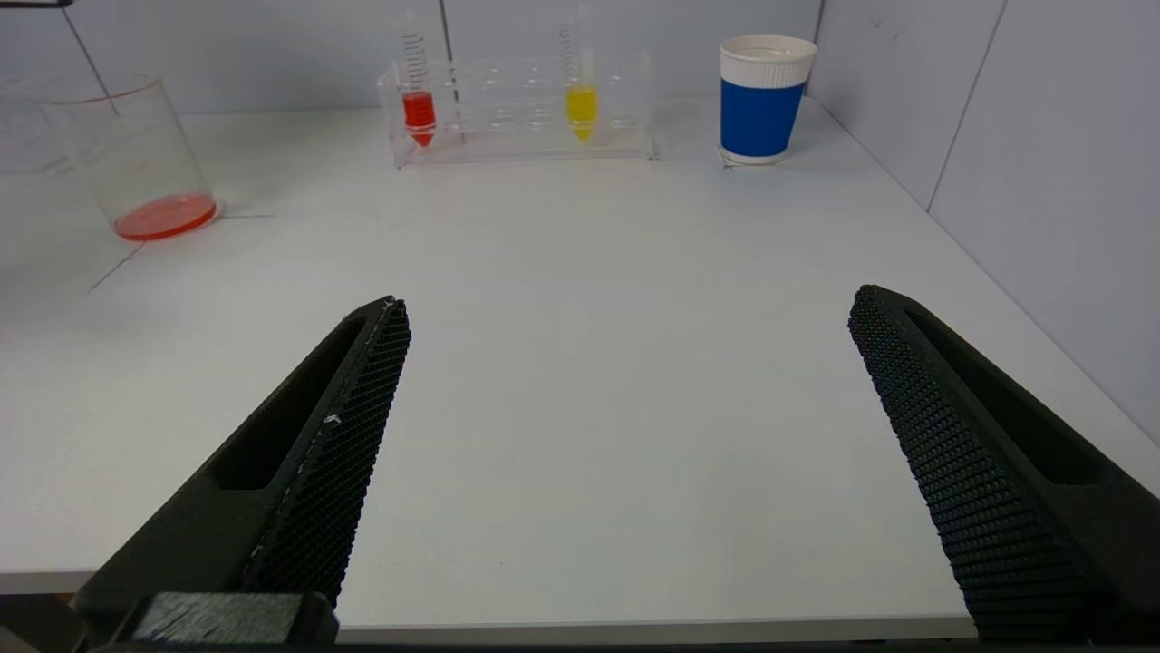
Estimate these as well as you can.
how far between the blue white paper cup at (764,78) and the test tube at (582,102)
154 mm
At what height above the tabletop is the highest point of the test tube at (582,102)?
78 mm
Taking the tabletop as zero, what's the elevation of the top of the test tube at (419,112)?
101 mm
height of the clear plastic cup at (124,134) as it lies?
103 mm
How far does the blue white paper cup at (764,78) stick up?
91 mm
